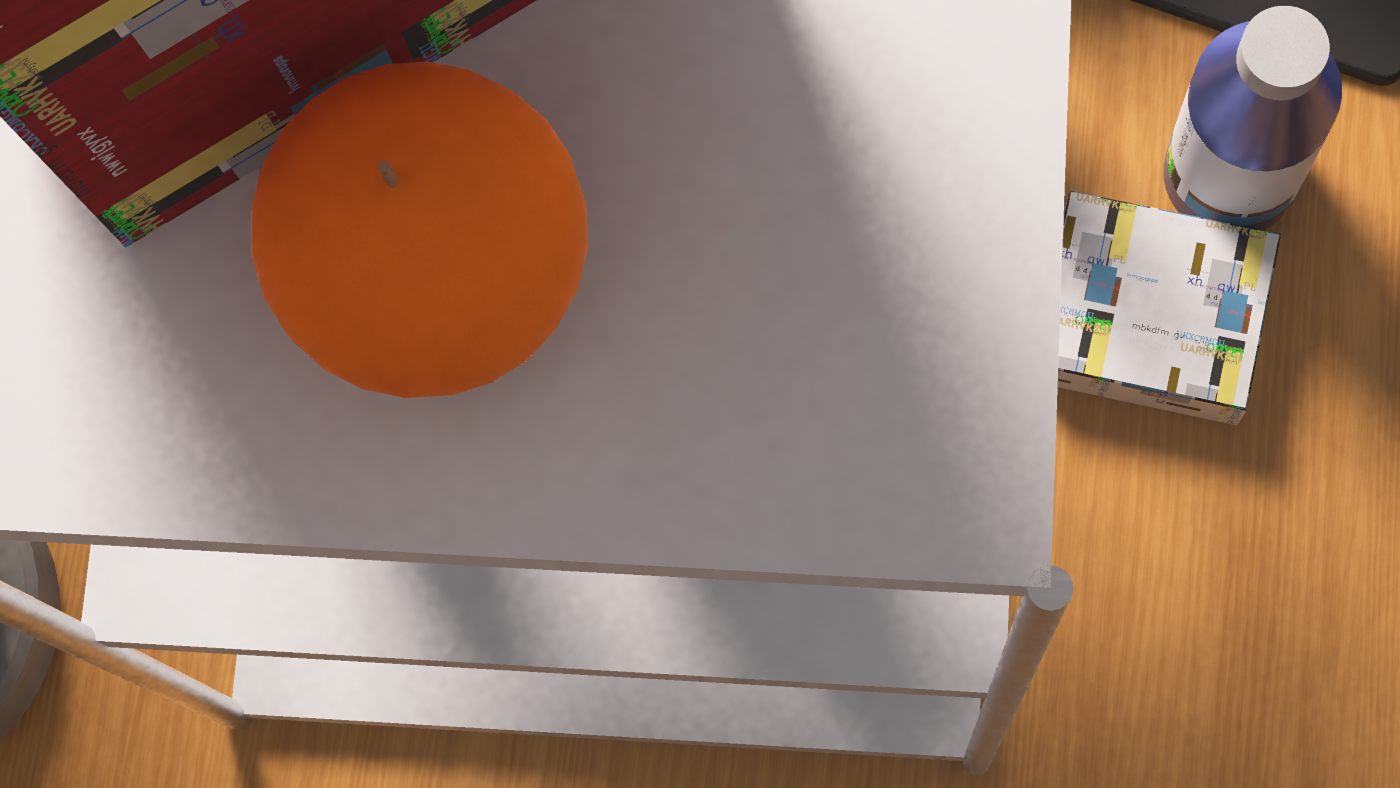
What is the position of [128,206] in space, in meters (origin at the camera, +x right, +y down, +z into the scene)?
(-0.132, -0.043, 0.594)

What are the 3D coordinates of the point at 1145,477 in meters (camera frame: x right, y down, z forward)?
(0.172, 0.032, 0.992)

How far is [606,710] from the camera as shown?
0.97 meters

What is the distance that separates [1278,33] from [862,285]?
13.58 inches

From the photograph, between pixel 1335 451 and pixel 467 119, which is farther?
pixel 1335 451

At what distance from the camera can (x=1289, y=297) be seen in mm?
1005

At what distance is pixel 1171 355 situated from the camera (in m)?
0.97

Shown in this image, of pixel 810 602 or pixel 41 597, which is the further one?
pixel 41 597

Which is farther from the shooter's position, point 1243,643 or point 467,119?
point 1243,643

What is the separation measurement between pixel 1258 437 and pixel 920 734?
176 millimetres

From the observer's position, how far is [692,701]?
96.8 cm

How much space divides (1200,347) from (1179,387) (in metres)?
0.02

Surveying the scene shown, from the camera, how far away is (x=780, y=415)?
59.4 cm

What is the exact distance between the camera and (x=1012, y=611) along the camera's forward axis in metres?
0.98

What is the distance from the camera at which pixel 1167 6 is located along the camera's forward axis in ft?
3.38

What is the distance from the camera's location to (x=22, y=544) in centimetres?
97.9

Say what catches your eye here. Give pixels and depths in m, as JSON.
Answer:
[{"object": "box", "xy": [1162, 306], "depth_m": 0.980}]
